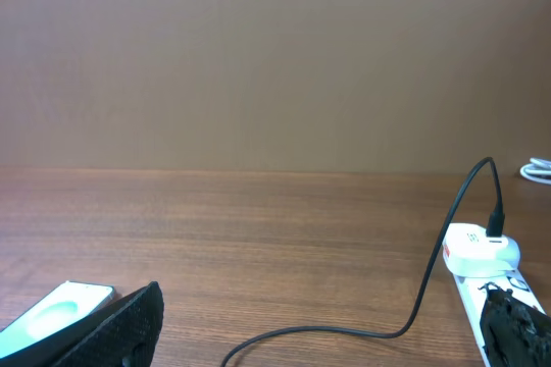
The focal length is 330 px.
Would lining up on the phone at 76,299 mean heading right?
no
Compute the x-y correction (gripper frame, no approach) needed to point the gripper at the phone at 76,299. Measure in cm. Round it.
26 to the left, then 18 down
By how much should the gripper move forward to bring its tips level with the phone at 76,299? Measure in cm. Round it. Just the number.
19
